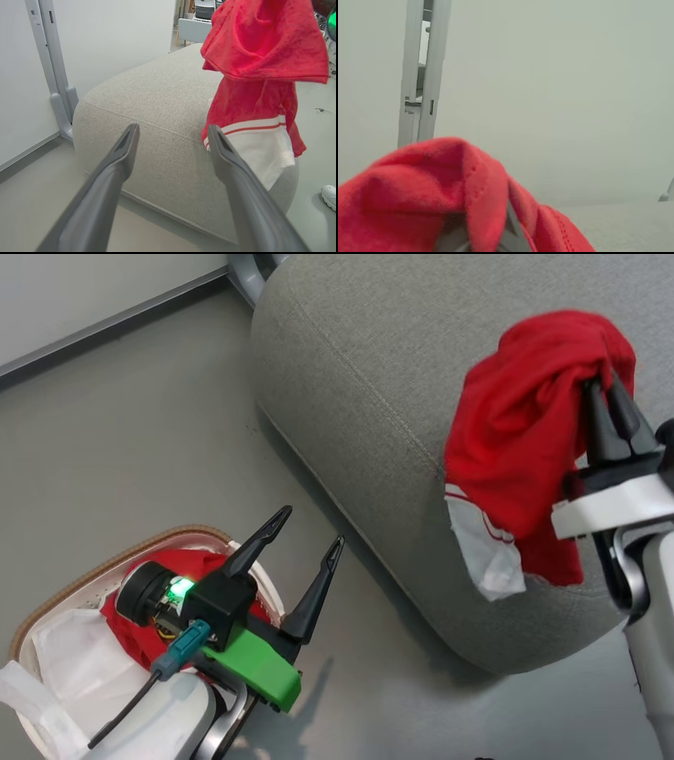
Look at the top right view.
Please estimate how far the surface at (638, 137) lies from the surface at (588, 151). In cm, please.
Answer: I'd say 19.6 cm.
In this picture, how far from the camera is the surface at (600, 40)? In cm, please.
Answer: 84.5 cm or so.
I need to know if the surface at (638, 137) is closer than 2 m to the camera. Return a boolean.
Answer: True
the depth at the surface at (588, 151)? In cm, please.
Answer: Maybe 95.1 cm.
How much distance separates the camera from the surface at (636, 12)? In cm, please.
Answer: Maybe 86.8 cm.
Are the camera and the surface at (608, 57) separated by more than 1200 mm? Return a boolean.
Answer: False
